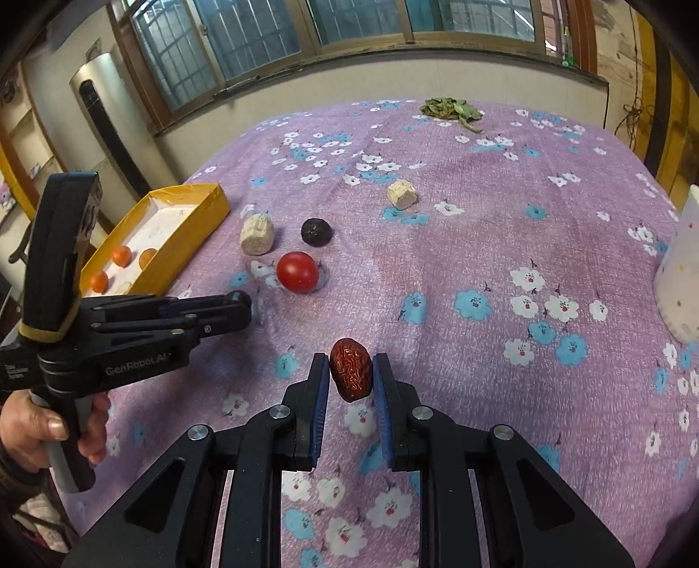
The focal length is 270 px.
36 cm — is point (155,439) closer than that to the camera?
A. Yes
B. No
A.
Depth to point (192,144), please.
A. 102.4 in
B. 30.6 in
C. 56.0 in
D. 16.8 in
C.
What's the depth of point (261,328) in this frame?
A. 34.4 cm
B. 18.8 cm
B.
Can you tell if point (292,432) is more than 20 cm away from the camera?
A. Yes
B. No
B.
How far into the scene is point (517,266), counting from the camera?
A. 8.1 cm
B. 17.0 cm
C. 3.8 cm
B.
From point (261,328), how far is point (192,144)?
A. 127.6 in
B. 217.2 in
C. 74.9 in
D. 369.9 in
C.
